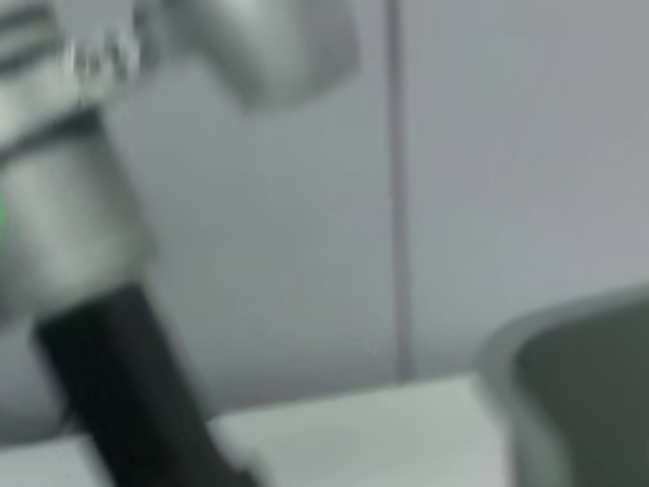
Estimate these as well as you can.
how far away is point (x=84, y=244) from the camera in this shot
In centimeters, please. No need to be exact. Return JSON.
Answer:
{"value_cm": 42}
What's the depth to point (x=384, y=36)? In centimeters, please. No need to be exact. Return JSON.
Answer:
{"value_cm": 78}
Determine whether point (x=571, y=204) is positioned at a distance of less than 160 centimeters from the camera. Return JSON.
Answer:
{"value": true}
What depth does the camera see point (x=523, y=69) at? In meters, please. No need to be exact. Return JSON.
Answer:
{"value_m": 0.80}
